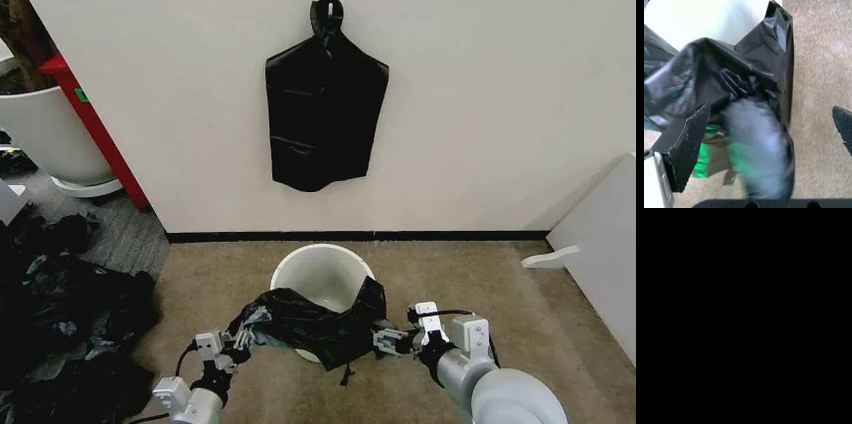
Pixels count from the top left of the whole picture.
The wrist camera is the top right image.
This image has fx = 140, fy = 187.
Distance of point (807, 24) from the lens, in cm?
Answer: Its depth is about 47.6 centimetres.
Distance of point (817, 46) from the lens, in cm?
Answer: Its depth is about 44.5 centimetres.
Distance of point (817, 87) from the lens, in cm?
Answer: Its depth is about 41.0 centimetres.
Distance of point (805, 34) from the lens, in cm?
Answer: Its depth is about 46.7 centimetres.
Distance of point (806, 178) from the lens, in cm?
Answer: Its depth is about 35.8 centimetres.
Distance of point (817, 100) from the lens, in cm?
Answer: Its depth is about 40.1 centimetres.
